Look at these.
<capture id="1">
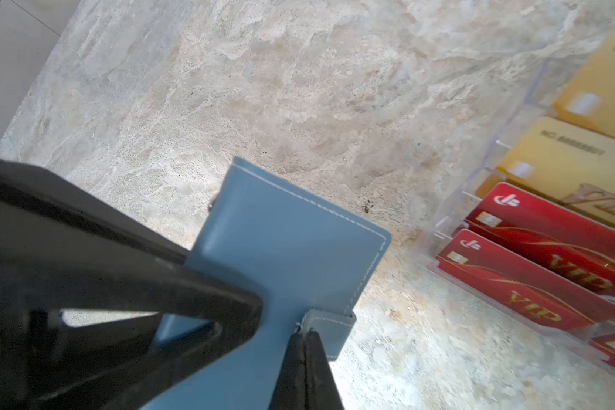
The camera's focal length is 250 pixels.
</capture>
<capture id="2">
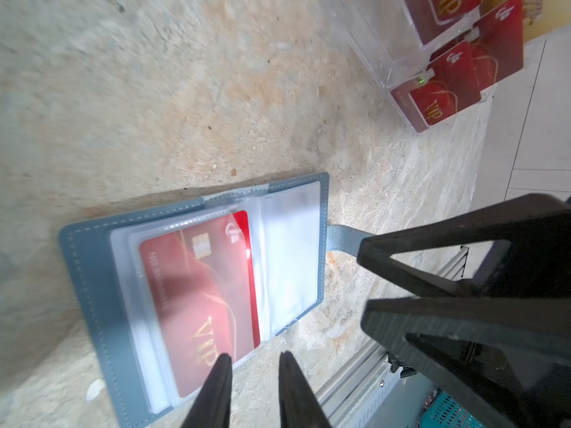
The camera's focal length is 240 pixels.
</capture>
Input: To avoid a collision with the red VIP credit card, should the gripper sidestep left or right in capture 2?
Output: right
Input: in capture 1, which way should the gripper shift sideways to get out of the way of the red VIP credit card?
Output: left
